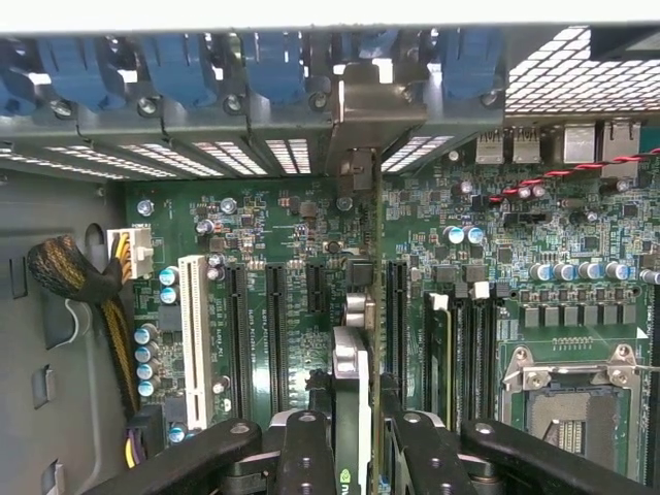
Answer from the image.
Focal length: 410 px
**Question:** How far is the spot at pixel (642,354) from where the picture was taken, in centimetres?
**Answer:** 21.9 centimetres

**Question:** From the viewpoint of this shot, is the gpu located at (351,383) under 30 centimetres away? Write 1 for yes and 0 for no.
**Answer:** 1

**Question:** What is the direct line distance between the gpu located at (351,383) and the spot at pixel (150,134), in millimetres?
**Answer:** 94 millimetres

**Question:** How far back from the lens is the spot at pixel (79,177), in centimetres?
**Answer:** 16.6 centimetres

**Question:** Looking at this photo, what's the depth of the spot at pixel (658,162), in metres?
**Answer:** 0.212 metres

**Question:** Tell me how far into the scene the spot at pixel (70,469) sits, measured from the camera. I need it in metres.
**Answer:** 0.169 metres

